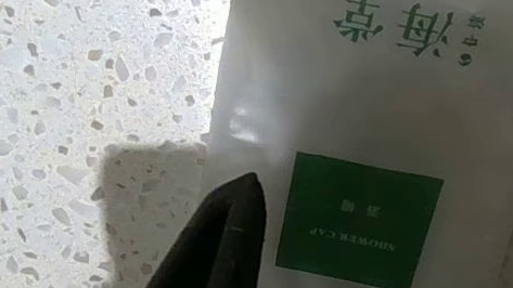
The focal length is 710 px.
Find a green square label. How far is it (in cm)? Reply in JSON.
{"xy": [361, 208], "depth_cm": 14.3}
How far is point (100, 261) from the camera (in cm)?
15.5
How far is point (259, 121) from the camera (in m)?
0.14
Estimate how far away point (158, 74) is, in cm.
14.1
